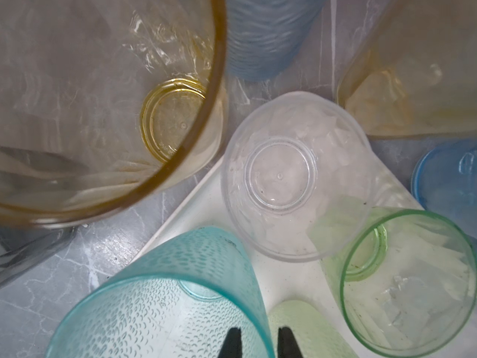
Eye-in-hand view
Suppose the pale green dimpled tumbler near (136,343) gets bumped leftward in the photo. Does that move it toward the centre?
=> No
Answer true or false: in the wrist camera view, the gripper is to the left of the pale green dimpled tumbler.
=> False
